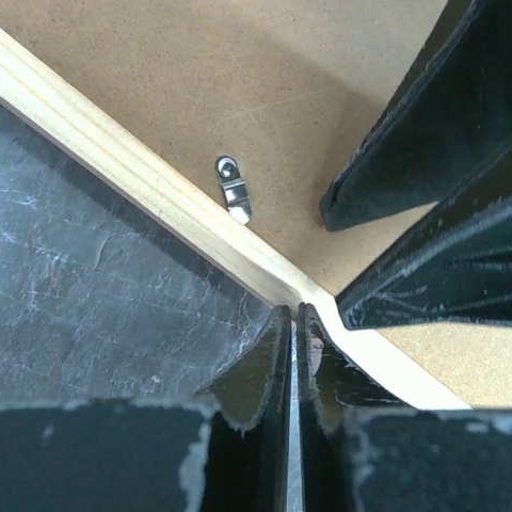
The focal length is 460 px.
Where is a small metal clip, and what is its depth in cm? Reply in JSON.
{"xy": [234, 187], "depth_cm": 15.1}
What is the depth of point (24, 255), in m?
0.139
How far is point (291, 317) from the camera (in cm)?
13.5
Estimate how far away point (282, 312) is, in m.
0.135
